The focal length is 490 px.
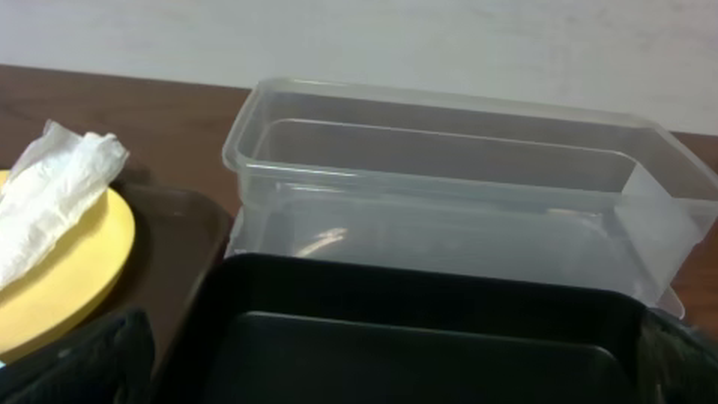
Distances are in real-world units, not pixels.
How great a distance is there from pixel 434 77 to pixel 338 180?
0.374 metres

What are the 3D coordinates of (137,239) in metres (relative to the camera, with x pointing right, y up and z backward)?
(-0.158, -0.026, -0.359)

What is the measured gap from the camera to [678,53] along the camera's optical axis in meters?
0.579

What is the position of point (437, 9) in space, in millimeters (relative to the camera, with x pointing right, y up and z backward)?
(93, 225, -552)

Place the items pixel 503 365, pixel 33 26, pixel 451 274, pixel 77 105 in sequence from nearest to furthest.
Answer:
1. pixel 503 365
2. pixel 451 274
3. pixel 77 105
4. pixel 33 26

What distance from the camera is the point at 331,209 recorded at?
287 millimetres

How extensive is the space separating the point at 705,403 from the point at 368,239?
23.8 centimetres

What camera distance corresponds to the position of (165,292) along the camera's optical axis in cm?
32.2

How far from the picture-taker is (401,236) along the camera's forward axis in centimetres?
29.8

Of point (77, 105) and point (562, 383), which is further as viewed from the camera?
point (77, 105)

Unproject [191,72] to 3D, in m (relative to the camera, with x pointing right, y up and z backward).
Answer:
(-0.204, 0.159, -0.598)

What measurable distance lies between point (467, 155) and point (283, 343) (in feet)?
0.705

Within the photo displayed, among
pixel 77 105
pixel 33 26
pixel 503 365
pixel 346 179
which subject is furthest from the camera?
pixel 33 26

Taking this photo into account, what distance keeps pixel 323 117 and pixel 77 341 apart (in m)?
0.316

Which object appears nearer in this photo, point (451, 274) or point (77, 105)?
point (451, 274)

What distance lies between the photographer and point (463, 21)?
56.0 centimetres

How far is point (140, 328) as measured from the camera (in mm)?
100

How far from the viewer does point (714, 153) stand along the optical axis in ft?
1.949

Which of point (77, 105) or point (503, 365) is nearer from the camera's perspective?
point (503, 365)

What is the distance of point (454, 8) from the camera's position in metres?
0.551

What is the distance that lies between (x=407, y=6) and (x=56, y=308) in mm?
451

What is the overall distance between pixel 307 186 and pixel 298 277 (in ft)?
0.201

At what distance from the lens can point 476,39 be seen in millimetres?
572
